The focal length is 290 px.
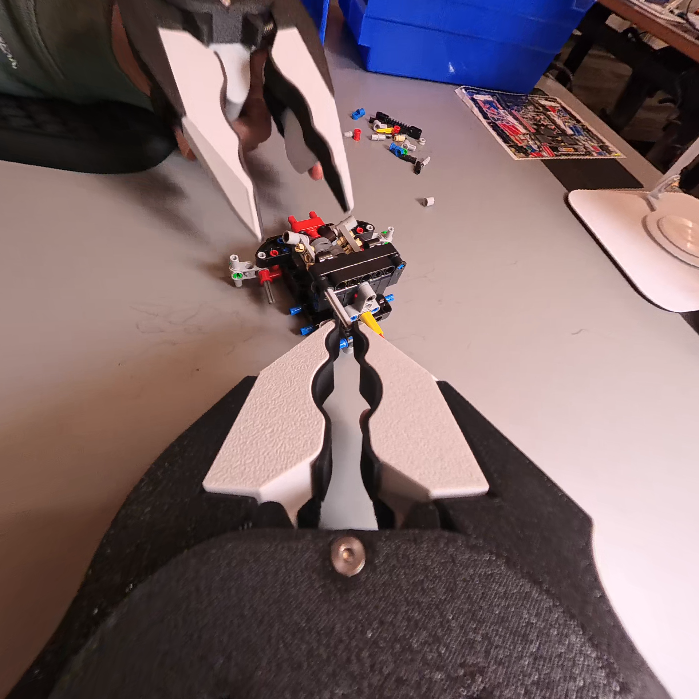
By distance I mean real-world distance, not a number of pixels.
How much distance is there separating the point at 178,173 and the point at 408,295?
0.695ft

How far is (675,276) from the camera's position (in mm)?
287

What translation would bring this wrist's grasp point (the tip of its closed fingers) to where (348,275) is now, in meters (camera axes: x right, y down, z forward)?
(0.000, -0.025, 0.002)

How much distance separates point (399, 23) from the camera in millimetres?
351

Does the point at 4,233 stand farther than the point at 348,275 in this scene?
Yes

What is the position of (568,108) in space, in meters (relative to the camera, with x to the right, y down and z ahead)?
(0.345, -0.380, 0.462)

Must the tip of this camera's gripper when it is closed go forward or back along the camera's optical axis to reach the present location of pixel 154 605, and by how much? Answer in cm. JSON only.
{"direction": "back", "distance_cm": 10.9}

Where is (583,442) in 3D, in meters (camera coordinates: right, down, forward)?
(0.150, 0.059, 0.187)

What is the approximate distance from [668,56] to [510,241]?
1820 mm

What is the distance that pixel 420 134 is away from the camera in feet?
1.11

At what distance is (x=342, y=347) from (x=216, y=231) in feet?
0.44

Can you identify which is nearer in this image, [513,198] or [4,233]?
[4,233]

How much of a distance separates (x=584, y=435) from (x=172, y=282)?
0.934 feet

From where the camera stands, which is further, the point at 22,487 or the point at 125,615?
the point at 22,487

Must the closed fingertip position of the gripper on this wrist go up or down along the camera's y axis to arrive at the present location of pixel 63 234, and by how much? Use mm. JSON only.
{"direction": "up", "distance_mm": 61}

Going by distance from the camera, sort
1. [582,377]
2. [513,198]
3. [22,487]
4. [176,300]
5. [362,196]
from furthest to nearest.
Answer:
[513,198], [362,196], [582,377], [176,300], [22,487]

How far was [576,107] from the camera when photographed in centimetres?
46.9

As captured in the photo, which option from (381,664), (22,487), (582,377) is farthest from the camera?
(582,377)

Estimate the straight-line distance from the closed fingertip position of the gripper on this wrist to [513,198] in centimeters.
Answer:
27.6

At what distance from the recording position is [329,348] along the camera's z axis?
4.48 inches

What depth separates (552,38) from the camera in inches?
15.40

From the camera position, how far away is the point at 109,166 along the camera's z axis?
0.22m

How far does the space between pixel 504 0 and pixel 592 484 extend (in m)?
0.52

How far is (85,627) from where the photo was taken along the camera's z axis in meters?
0.04

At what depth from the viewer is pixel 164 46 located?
0.466 feet

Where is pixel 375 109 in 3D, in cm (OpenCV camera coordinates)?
(3.1, -28.5, 34.9)

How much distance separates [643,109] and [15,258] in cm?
319.6
